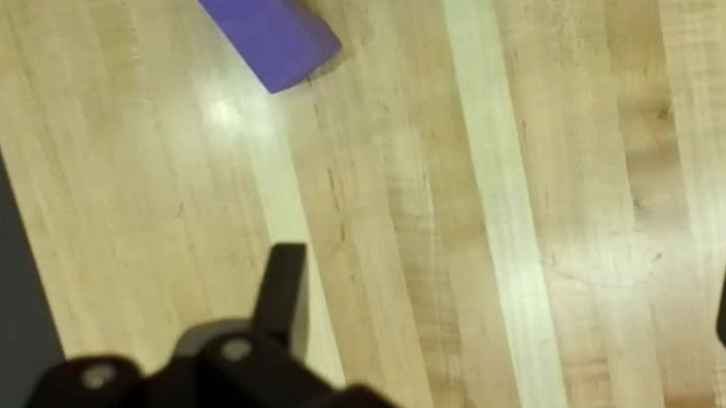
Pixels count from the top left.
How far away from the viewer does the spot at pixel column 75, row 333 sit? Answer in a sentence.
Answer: The camera is separated from the spot at pixel column 75, row 333 by 52.9cm.
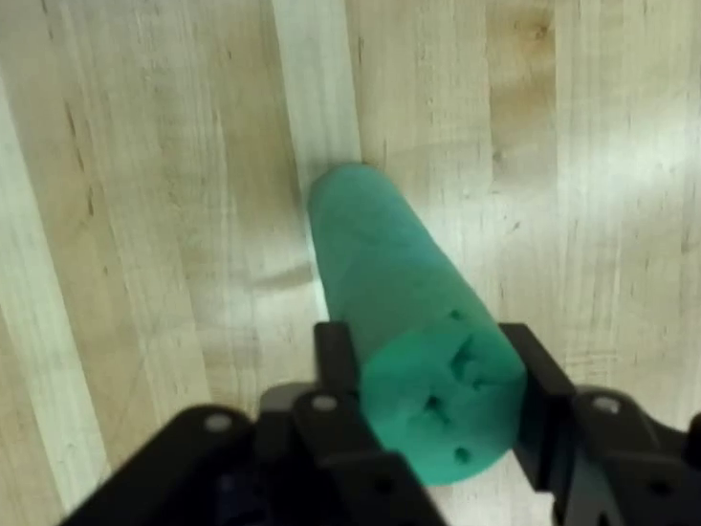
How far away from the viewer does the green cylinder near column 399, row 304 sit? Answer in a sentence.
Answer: The camera is separated from the green cylinder near column 399, row 304 by 15.1cm.
